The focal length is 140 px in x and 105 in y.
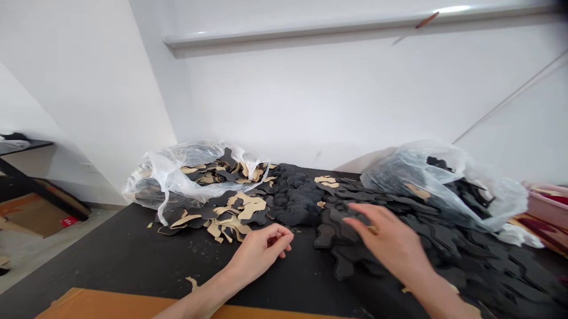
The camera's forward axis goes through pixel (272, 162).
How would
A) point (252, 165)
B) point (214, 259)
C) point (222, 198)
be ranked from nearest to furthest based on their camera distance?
point (214, 259) < point (222, 198) < point (252, 165)

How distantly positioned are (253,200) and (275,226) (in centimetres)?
15.6

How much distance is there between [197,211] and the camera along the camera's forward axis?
348mm

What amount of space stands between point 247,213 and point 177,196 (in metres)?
0.185

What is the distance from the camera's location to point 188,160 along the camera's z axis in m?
0.375

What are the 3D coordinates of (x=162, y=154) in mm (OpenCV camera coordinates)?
(-299, -29, 381)

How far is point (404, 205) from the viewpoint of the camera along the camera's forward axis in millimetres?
382

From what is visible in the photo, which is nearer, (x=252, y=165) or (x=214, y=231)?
(x=214, y=231)

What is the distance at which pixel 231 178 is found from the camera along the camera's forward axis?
449mm

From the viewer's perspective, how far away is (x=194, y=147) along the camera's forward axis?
0.455 meters

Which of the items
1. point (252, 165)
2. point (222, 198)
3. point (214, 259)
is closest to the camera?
point (214, 259)

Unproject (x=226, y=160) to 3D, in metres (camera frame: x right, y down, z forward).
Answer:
(-0.159, -0.011, 0.492)

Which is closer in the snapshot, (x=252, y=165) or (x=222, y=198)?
(x=222, y=198)

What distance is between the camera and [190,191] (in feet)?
1.089

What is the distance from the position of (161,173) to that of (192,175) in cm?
6.7

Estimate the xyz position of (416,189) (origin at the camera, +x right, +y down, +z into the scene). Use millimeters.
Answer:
(433, 108, 418)

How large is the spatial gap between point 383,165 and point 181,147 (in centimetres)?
69.5

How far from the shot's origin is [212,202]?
0.380 metres

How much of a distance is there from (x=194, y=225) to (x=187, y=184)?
0.128m

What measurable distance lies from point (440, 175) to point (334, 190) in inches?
11.96

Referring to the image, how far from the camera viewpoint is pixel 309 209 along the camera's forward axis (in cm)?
37.7

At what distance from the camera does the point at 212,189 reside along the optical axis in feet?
1.250
